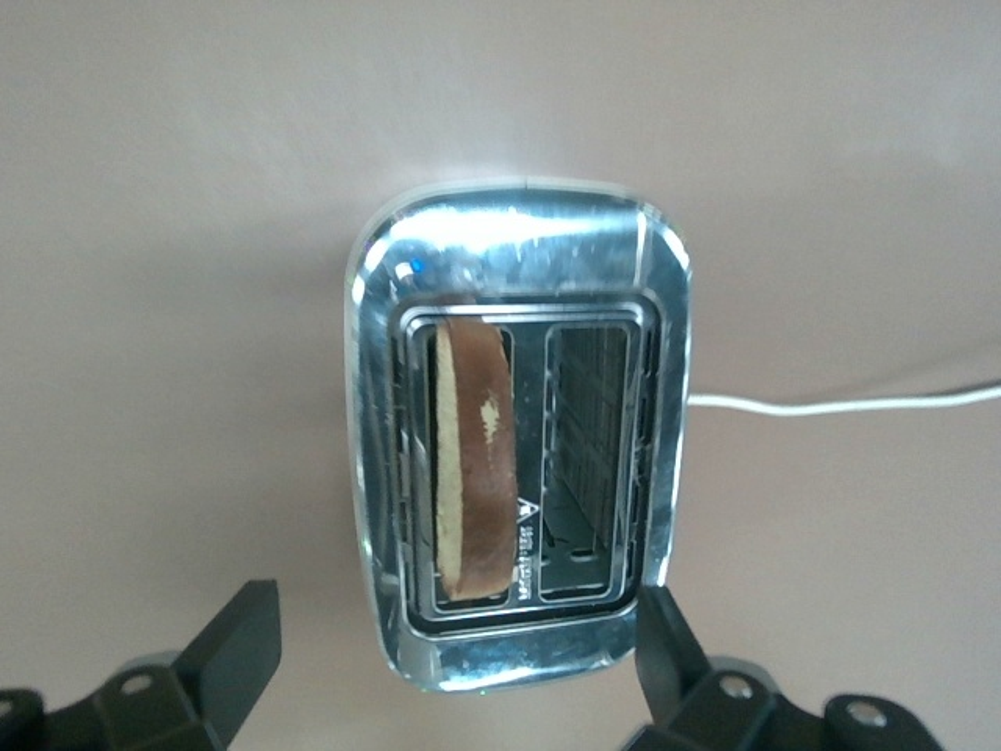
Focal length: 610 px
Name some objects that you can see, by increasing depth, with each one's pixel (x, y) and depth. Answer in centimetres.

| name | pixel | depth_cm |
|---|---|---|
| brown bread slice | [476, 512] | 20.1 |
| silver metal toaster | [585, 288] | 25.4 |

